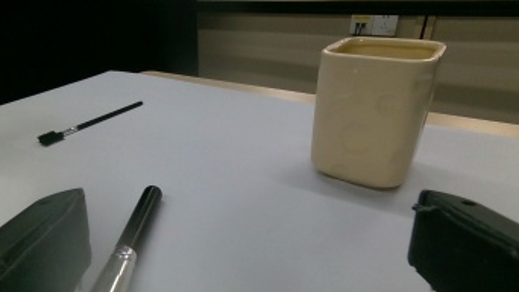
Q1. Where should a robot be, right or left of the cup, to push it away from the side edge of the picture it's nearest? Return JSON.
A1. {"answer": "right"}

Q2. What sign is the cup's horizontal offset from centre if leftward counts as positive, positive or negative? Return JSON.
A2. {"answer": "negative"}

